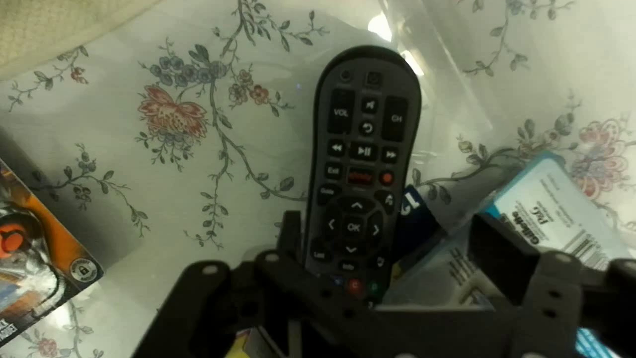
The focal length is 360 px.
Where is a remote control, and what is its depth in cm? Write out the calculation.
Position in the image: (360, 164)
Edge pixels: (311, 163), (405, 181)
Apparent size = sqrt((405 - 311)**2 + (181 - 163)**2) = 96 px
Actual size ~ 4.6 cm
Distance = focal length * actual size / apparent size = 360 * 4.6 / 96 = 17.2 cm
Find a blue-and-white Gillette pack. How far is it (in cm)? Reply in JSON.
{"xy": [556, 209], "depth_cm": 17.3}
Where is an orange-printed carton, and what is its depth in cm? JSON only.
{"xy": [40, 264], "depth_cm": 20.0}
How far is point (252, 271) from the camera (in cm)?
11.7
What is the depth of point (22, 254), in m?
0.20
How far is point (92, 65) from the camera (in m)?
0.20
